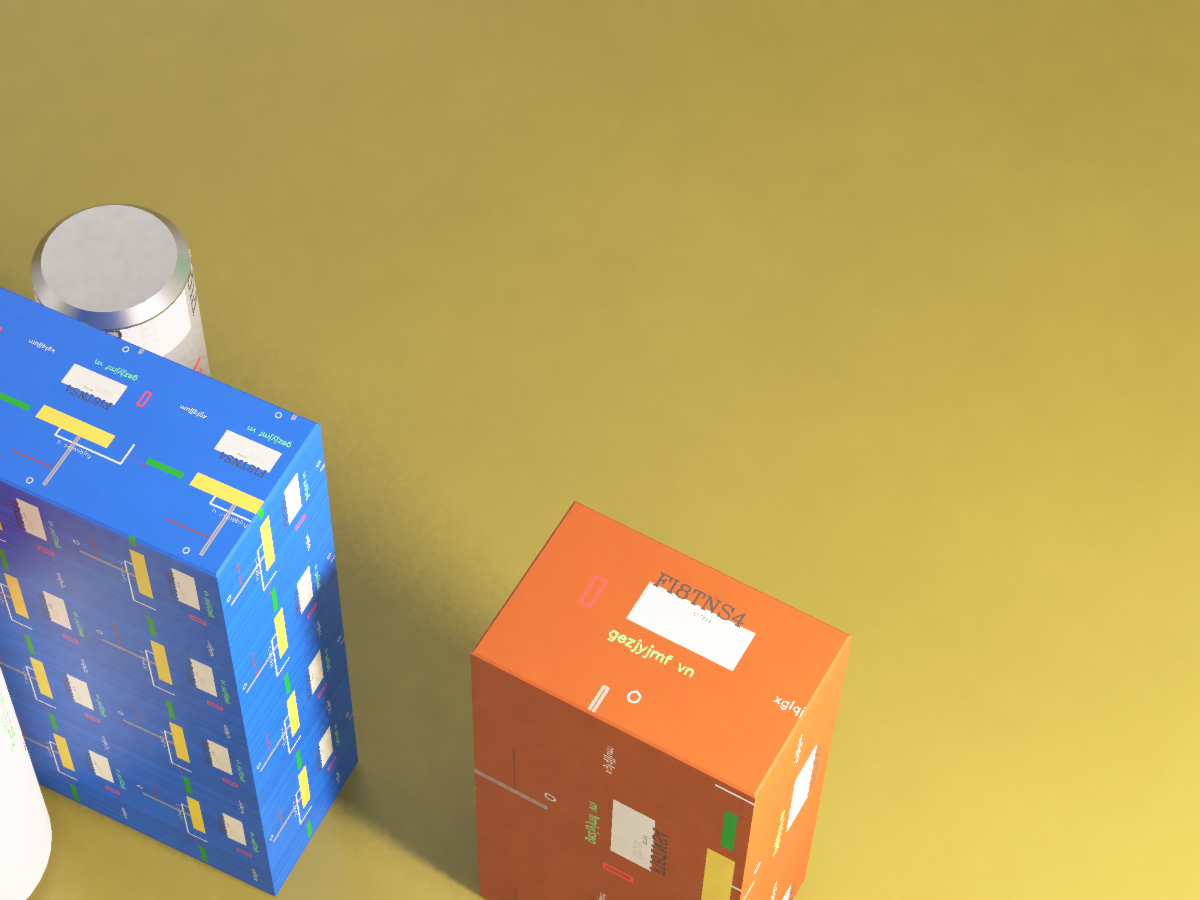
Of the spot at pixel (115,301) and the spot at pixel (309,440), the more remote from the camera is the spot at pixel (115,301).
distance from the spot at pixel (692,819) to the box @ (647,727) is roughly 1.5in
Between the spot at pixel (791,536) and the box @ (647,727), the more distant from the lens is the spot at pixel (791,536).
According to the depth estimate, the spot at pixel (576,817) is 33.2in from the camera.
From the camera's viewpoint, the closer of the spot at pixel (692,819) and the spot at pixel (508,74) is the spot at pixel (692,819).
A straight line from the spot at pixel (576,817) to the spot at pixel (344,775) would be 5.3in long.
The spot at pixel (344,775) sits 37.5in from the camera.
